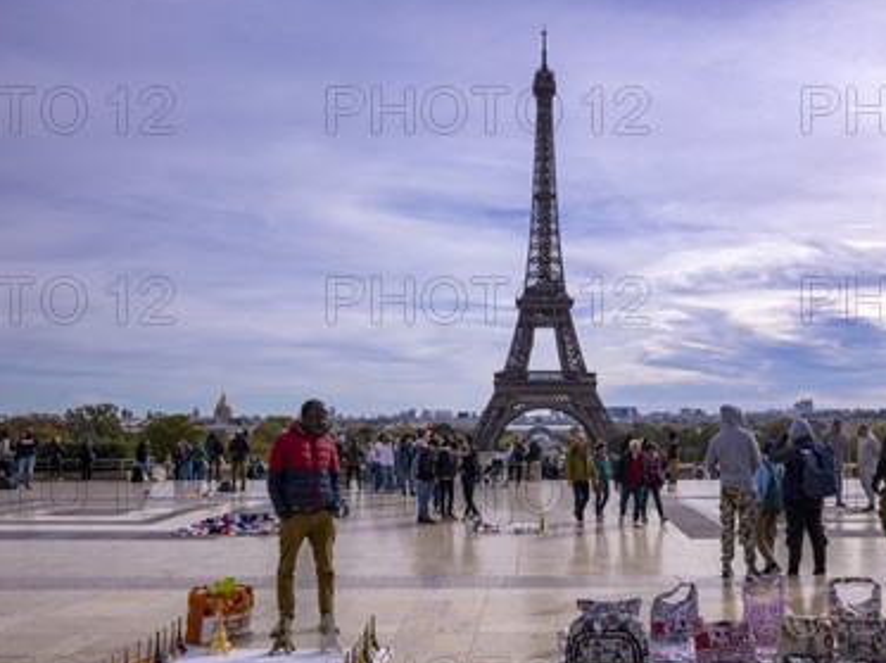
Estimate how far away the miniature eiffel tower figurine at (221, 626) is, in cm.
787.9
